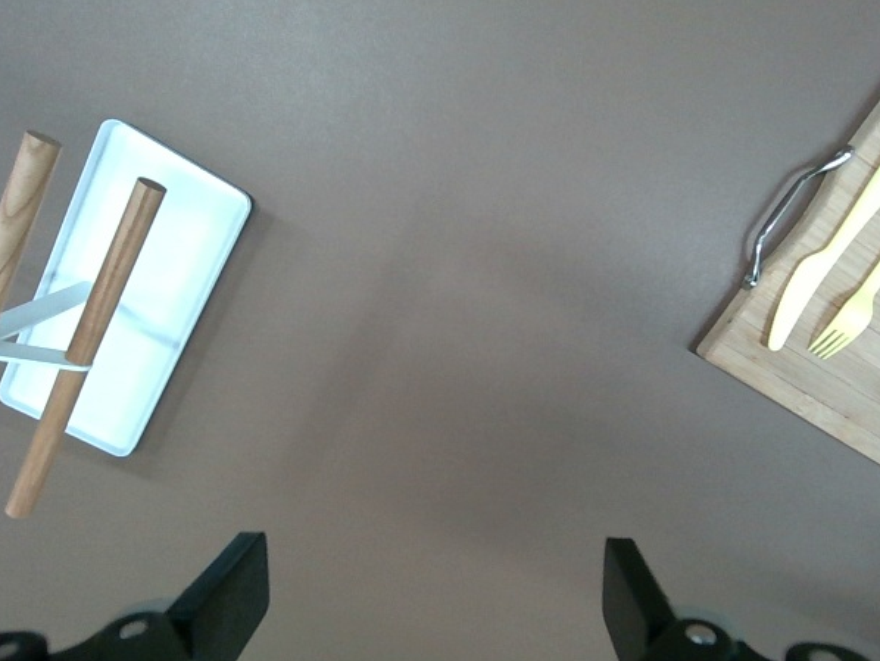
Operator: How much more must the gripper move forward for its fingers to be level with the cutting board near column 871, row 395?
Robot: 28.8 centimetres.
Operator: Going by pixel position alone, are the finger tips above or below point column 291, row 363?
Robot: Below.
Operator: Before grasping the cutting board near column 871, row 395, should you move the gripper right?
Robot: Yes.
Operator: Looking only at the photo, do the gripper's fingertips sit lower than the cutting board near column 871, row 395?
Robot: Yes.
